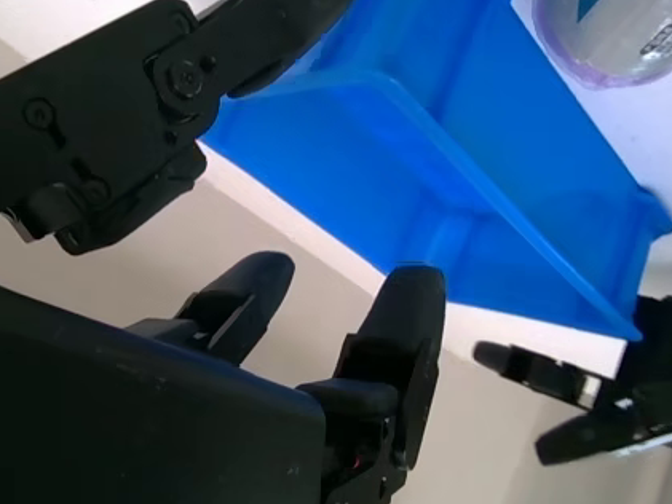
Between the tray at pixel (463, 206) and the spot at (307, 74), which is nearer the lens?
Out of the spot at (307, 74) and the tray at pixel (463, 206), closest to the camera is the spot at (307, 74).
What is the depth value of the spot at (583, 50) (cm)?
The distance from the camera to the spot at (583, 50) is 20.6cm.
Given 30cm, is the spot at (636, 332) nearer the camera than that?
No.
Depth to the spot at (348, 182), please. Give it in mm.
The z-distance from the camera to the spot at (348, 182) is 394mm.
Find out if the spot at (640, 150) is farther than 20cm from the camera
Yes.
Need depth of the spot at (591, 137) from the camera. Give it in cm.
From the lens, the spot at (591, 137) is about 32.1cm away.
